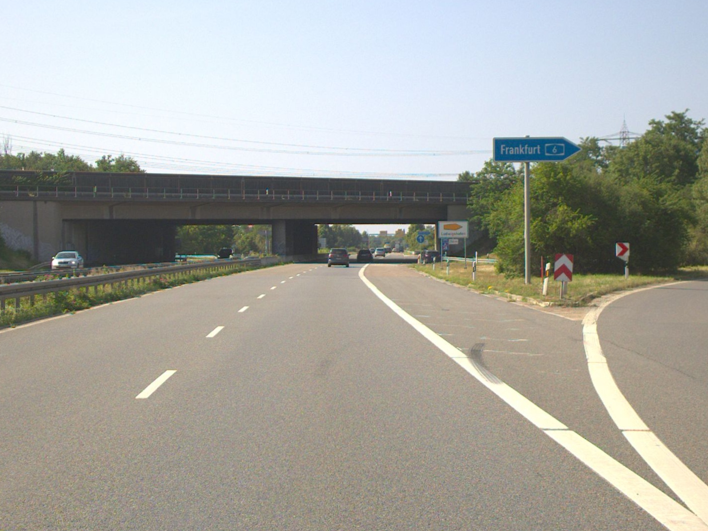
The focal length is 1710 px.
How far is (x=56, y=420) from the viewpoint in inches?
579

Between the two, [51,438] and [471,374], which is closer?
[51,438]

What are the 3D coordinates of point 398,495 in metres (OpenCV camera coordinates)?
(0.27, 1.40, 10.49)

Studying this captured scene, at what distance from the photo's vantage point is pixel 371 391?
1808 centimetres

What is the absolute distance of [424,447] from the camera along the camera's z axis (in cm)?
1300

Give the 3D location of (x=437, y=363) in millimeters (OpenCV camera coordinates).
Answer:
(1101, 1276, 22525)

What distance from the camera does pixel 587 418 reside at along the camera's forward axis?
50.5 feet

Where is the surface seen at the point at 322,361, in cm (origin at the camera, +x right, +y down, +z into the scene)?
(-42, 126, 2257)

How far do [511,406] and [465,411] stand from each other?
2.50 ft

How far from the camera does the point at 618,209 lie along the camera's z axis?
76.1 meters

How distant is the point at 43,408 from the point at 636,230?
6309 centimetres

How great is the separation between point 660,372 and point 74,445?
33.2 feet

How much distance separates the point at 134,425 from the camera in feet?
47.4

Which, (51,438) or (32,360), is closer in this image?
(51,438)

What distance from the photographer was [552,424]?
14806 mm

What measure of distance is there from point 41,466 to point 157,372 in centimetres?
873

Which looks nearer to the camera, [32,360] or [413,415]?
[413,415]

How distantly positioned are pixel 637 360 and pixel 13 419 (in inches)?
434

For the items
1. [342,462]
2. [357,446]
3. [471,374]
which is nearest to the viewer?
[342,462]

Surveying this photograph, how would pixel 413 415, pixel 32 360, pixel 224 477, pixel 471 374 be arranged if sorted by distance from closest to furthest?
pixel 224 477 → pixel 413 415 → pixel 471 374 → pixel 32 360

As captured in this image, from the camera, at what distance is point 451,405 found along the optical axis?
16484 mm

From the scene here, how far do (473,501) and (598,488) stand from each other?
992 mm

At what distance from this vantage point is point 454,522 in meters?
9.50
